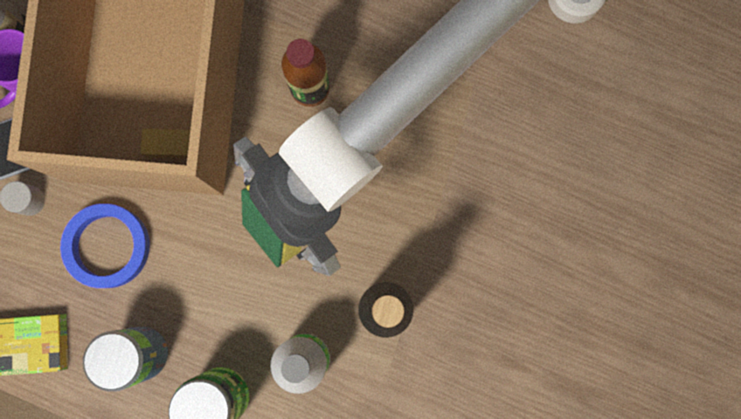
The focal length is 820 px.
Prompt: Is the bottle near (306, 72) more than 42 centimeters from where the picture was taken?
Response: Yes

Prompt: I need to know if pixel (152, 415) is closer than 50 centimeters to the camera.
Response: No

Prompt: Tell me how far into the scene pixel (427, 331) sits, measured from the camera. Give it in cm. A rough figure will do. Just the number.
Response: 102

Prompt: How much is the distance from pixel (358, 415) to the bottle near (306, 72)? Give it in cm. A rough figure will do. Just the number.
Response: 42

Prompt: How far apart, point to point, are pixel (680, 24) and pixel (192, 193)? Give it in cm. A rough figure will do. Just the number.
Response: 66

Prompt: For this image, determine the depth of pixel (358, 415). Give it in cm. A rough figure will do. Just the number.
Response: 101

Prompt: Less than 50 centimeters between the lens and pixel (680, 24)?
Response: No

